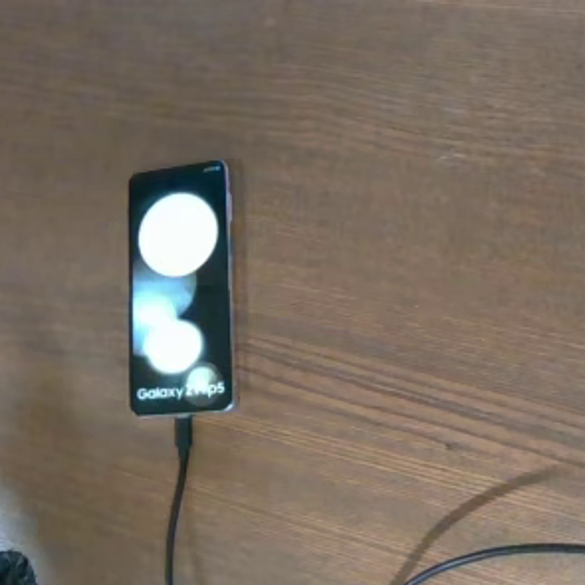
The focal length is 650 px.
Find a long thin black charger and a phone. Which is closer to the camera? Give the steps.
Long thin black charger: pixel (568, 548), depth: about 35.1 cm
Phone: pixel (181, 197), depth: about 42.5 cm
Compare the depths: 35.1 < 42.5
Closer to the camera: long thin black charger
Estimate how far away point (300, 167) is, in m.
0.421
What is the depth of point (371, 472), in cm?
38.0
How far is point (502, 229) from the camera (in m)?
0.388
